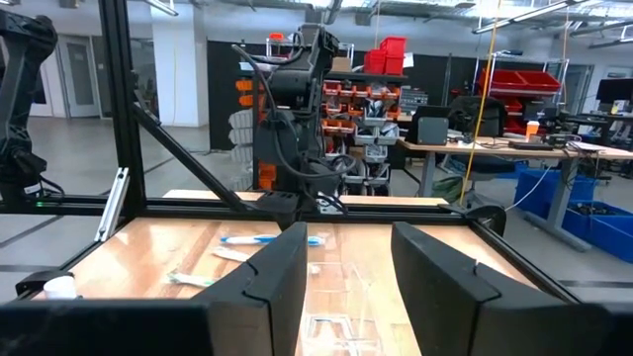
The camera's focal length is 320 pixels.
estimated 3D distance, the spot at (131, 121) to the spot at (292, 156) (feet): 1.2
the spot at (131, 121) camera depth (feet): 2.0
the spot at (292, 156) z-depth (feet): 1.5
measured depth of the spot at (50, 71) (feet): 15.3
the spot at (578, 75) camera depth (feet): 14.8
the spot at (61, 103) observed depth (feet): 15.7
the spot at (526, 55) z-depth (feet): 14.9
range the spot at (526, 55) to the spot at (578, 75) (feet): 2.5
